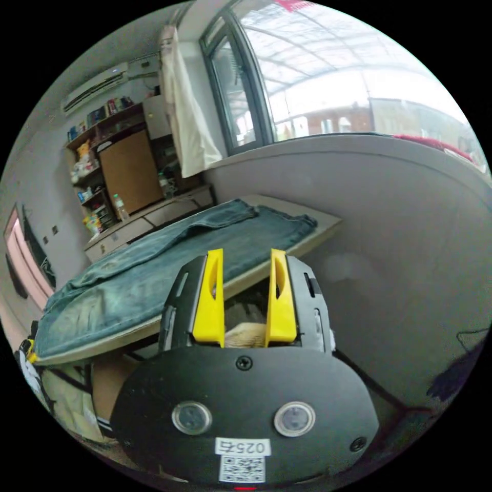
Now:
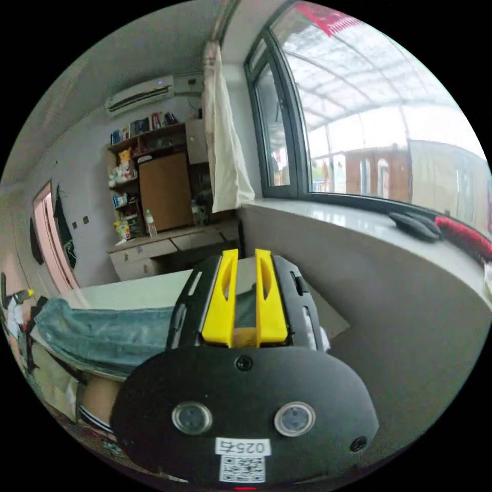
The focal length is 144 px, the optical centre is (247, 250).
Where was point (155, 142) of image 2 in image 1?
[113, 127]
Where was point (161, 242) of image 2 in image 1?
[135, 222]
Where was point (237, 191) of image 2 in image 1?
[204, 153]
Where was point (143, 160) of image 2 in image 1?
[102, 147]
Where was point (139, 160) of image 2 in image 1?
[99, 148]
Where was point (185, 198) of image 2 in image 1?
[152, 173]
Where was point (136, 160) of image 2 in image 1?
[95, 150]
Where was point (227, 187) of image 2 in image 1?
[194, 152]
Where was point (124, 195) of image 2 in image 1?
[88, 189]
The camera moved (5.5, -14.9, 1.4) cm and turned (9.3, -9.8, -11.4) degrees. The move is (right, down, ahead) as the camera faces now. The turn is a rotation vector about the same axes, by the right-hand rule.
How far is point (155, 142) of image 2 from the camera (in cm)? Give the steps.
In image 1: (113, 127)
Lens distortion: too large to triangulate
Estimated depth ≈ 112.9 cm
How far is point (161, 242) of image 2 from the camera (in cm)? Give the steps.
In image 1: (135, 222)
Lens distortion: too large to triangulate
Estimated depth ≈ 114.6 cm
